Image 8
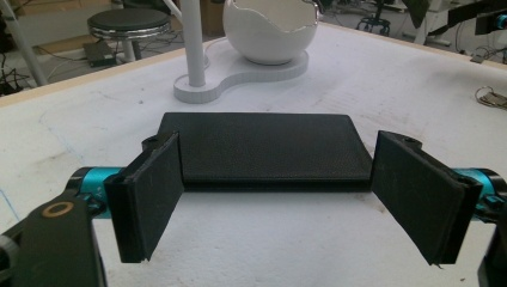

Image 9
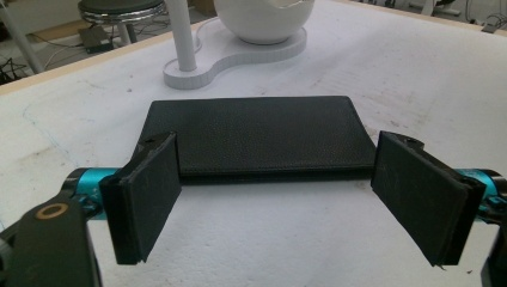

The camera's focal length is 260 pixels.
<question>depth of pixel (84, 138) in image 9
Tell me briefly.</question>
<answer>Depth: 23.5 centimetres.</answer>
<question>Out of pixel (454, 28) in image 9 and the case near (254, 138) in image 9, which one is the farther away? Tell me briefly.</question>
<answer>Pixel (454, 28) in image 9, I'd say.</answer>
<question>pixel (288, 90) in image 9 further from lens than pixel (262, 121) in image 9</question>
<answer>yes</answer>
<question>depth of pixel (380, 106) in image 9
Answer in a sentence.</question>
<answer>I'd estimate 27.8 centimetres.</answer>
